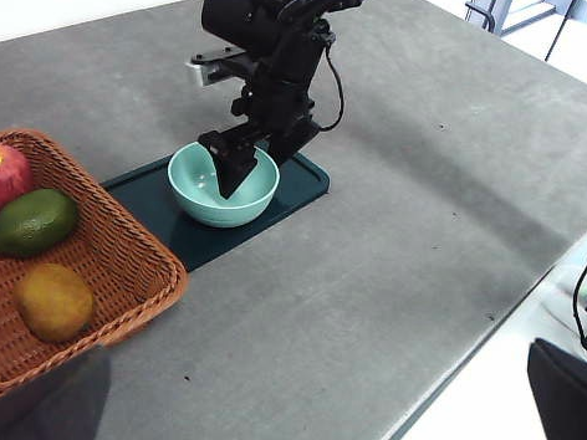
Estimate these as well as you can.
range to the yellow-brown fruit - 47.3 centimeters.
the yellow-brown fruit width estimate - 6.8 centimeters.
